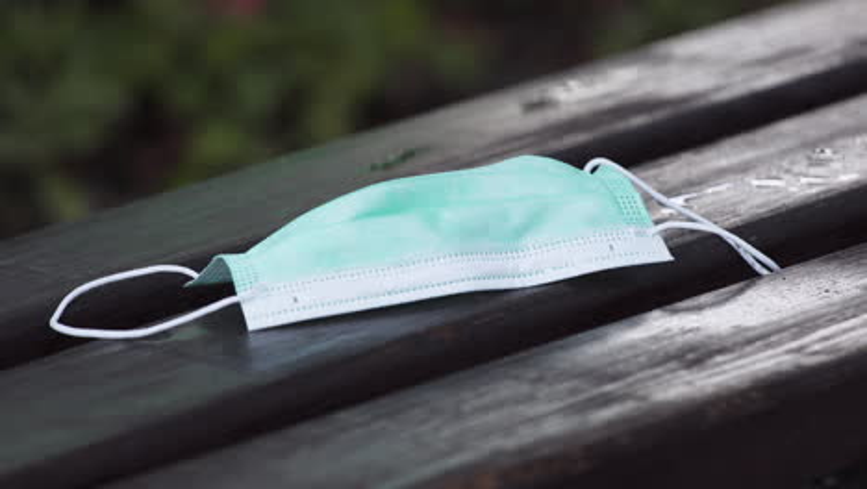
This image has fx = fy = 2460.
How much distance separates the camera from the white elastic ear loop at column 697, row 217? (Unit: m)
Approximately 0.995 m
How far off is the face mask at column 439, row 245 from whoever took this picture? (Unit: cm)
Approximately 96.4 cm
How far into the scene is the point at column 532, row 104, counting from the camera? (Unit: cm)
Approximately 121.9 cm
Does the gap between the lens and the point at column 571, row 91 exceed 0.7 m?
Yep
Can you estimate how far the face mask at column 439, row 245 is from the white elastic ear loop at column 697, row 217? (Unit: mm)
Approximately 109 mm
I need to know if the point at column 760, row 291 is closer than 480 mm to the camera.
Nope
